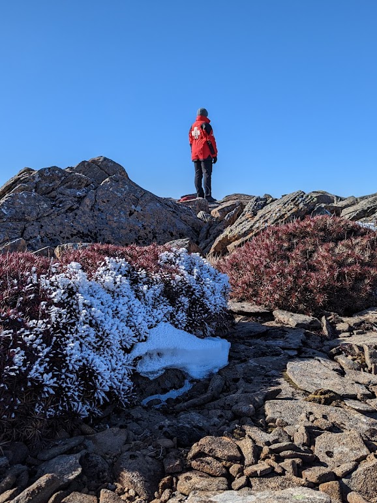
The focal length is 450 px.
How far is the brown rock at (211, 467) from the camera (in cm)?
340.4
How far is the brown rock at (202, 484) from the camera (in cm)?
322.9
